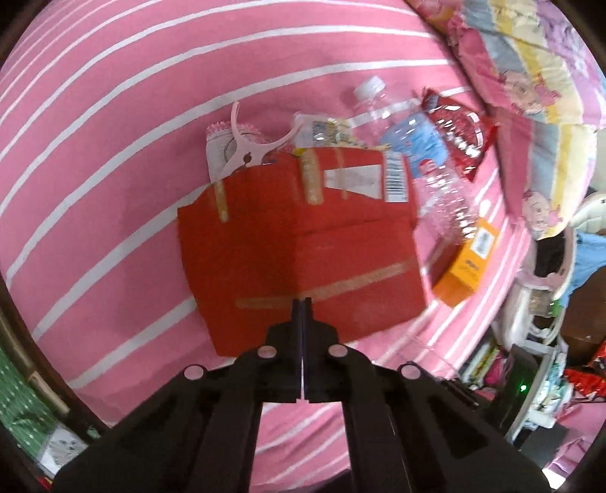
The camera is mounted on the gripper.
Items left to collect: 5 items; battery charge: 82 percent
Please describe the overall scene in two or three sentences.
A black gripper extends over a bed covered with pink and white striped fabric. A large red package with strips of tape lies in front of it, surrounded by a clear bottle, a shiny red packet, a small orange box and a pale pink plastic item. Colourful patterned fabric is visible at the upper right, and assorted clutter lies beyond the bed at the lower right.

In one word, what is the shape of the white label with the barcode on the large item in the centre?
Rectangular

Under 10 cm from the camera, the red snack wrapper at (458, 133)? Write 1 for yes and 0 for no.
0

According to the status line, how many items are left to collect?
5 items

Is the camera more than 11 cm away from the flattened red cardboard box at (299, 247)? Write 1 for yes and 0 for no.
1

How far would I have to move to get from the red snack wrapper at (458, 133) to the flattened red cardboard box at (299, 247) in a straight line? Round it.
About 27 cm

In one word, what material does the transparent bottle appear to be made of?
Plastic

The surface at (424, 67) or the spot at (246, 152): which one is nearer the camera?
The spot at (246, 152)

